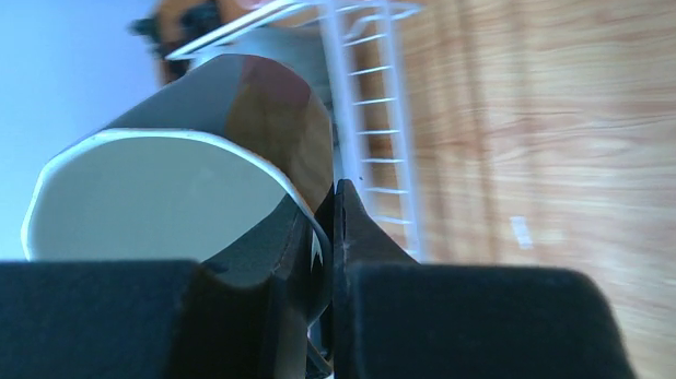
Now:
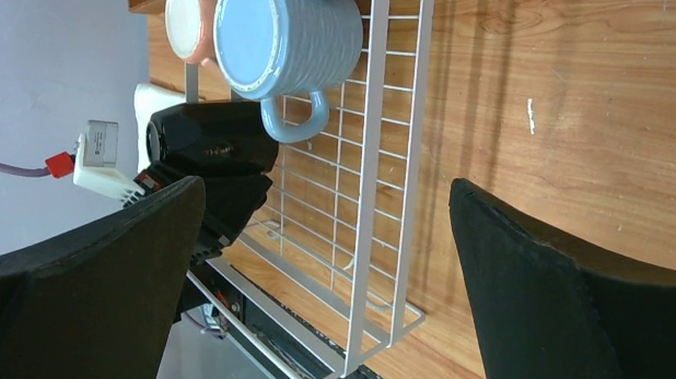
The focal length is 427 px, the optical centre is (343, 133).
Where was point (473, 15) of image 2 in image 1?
[451, 145]
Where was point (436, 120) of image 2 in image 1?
[442, 236]
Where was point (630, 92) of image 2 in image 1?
[595, 210]
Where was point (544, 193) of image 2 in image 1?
hidden
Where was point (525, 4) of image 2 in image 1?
[492, 135]
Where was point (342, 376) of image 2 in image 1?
out of view
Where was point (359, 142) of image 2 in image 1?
hidden
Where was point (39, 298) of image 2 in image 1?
on the gripper
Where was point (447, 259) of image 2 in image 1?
hidden
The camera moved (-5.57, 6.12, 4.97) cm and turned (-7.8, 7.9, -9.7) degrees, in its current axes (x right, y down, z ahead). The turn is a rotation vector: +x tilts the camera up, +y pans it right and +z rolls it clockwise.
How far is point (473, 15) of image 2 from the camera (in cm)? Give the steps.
Match in image 1: (451, 145)
Lens distortion: small
With the camera's turn undone = (451, 145) rotated by (7.8, -7.9, 9.7) degrees = (392, 100)
Disparity in y = 100 − 15 = 85 px
Pixels from centre = 100 − 133 = -33 px
Depth = (focal length × move down − pixels from centre × move ahead) / disparity = (427 × 6.12 − (-33) × 4.97) / 85 = (2613.24 − (-164.01)) / 85 = 2777.25 / 85 = 32.7 cm
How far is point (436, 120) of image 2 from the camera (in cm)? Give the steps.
Match in image 1: (442, 236)
Lens distortion: small
With the camera's turn undone = (442, 236) rotated by (7.8, -7.9, 9.7) degrees = (367, 184)
Disparity in x = 367 − 436 = -69 px
Pixels from centre = 367 − 343 = 24 px
Depth = (focal length × move right − pixels from centre × move ahead) / disparity = (427 × (-5.57) − 24 × 4.97) / (-69) = (-2378.39 − 119.28) / (-69) = -2497.67 / (-69) = 36.2 cm
